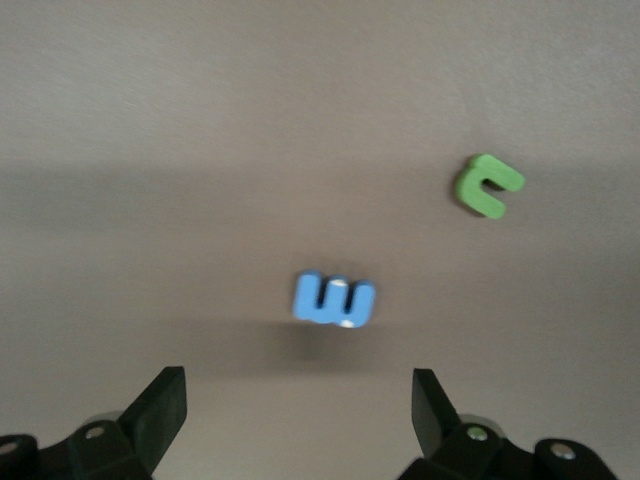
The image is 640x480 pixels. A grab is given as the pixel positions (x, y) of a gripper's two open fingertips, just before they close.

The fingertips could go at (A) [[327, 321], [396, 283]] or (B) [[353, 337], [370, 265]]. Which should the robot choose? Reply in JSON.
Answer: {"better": "B", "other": "finger_hits_object"}

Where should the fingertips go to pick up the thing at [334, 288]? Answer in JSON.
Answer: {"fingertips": [[325, 337], [343, 254]]}

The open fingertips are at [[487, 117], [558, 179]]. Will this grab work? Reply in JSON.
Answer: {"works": false, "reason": "misses"}

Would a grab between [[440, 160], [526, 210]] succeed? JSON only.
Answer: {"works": true}

